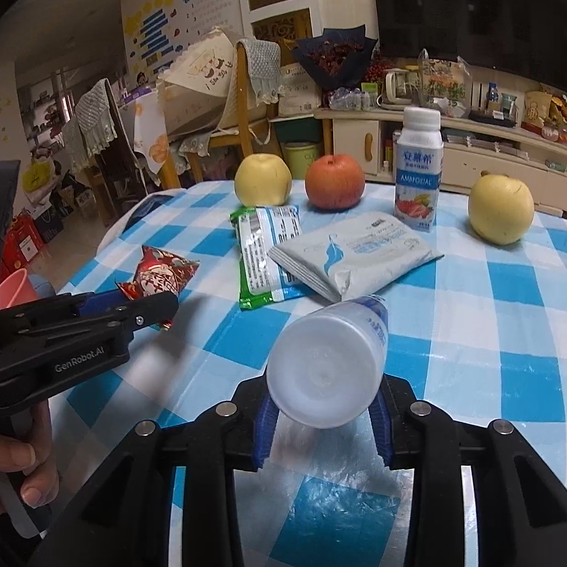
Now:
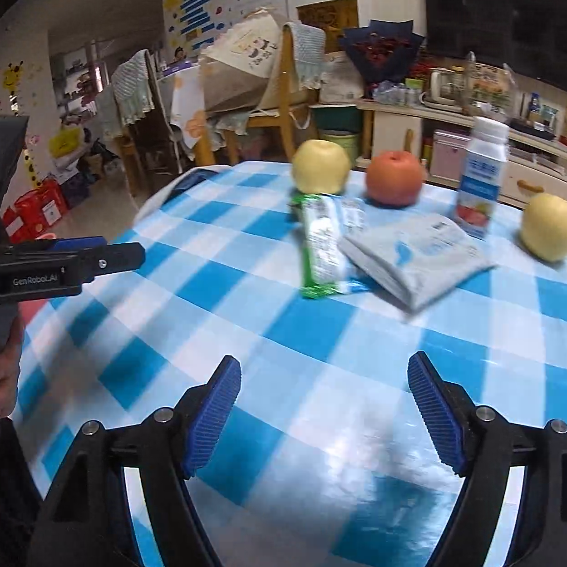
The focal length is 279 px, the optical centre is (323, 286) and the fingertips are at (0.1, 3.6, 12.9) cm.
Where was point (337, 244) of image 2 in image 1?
[269, 254]
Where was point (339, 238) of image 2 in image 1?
[271, 247]
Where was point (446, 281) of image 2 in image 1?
[380, 277]
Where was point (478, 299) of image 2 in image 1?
[419, 292]
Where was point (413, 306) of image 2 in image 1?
[342, 305]
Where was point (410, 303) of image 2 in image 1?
[340, 304]
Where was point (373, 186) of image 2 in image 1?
[312, 192]
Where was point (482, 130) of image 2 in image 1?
[412, 120]
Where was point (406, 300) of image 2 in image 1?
[336, 300]
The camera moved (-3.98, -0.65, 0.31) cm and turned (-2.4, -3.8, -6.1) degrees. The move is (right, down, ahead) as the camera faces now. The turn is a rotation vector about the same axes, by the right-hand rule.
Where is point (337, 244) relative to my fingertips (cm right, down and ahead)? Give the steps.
Same point in image 1: (269, 254)
Lens distortion: small
With the camera's turn undone = (269, 254) rotated by (2.4, 3.8, 6.1) degrees = (292, 238)
Shift in x = 292 - 337 = -45 px
Pixels from centre = 292 - 323 = -31 px
Depth = (focal length · move right - pixels from centre · move ahead) / shift = (279 · (-3.98) - (-31) · 0.31) / (-45) = (-1110.42 - (-9.61)) / (-45) = -1100.81 / (-45) = 24.5 cm
Right of the camera = (x - centre x) · depth / focal length = (337 - 323) · 24.5 / 279 = 1.2 cm
Down from the camera = (y - centre y) · depth / focal length = (244 - 286) · 24.5 / 279 = -3.7 cm
From the fingertips = (right, down, depth) - fingertips = (1.2, -3.7, 24.5) - (0.1, 3.6, 12.9) = (1.1, -7.3, 11.6) cm
Between the fingers? no
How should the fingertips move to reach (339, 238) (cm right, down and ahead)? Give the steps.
Same point in image 1: (271, 247)
Lens distortion: small
With the camera's turn undone = (271, 247) rotated by (2.4, 3.8, 6.1) degrees = (295, 231)
Shift in x = 295 - 339 = -44 px
Pixels from centre = 295 - 323 = -28 px
Depth = (focal length · move right - pixels from centre · move ahead) / shift = (279 · (-3.98) - (-28) · 0.31) / (-44) = (-1110.42 - (-8.68)) / (-44) = -1101.74 / (-44) = 25.0 cm
Right of the camera = (x - centre x) · depth / focal length = (339 - 323) · 25.0 / 279 = 1.4 cm
Down from the camera = (y - centre y) · depth / focal length = (238 - 286) · 25.0 / 279 = -4.3 cm
From the fingertips = (right, down, depth) - fingertips = (1.4, -4.3, 25.0) - (0.1, 3.6, 12.9) = (1.3, -7.9, 12.1) cm
Between the fingers? no
